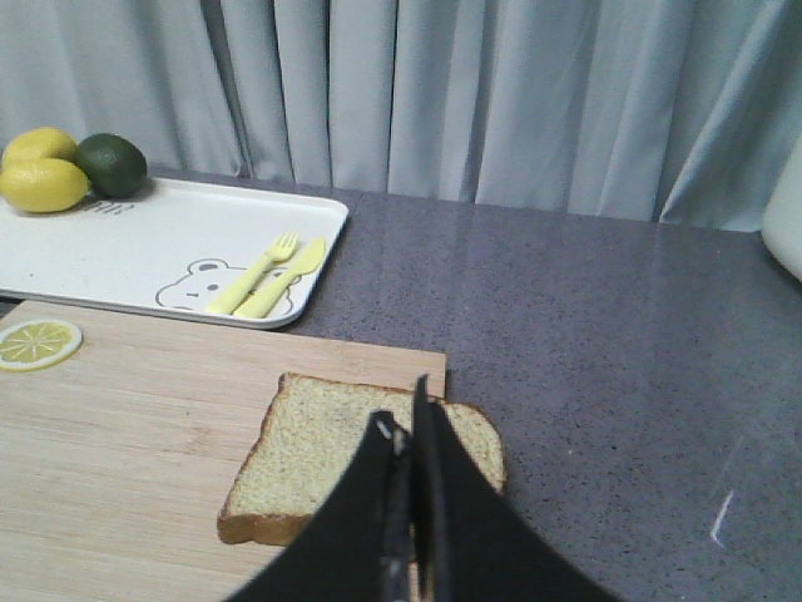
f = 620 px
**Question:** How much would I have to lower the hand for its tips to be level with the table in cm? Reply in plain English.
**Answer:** The tips are 20.5 cm up.

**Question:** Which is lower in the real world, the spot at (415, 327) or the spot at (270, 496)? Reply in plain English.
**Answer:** It's the spot at (415, 327).

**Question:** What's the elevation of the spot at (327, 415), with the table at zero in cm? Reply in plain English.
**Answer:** It's 3.3 cm up.

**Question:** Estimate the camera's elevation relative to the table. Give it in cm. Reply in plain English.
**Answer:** The camera is at 29.0 cm.

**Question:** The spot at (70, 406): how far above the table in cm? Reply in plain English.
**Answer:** Its height is 1.7 cm.

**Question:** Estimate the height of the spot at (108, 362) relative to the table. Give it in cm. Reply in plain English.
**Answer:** It's 1.8 cm up.

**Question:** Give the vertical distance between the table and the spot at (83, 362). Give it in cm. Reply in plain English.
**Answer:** Its height is 1.8 cm.

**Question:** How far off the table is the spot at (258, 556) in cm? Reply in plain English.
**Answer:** Its height is 1.5 cm.

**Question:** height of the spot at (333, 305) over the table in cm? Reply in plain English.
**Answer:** It's 0.0 cm up.

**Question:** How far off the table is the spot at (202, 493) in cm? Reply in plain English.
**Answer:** It's 1.6 cm up.

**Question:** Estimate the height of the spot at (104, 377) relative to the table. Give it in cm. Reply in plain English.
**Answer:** It's 1.8 cm up.

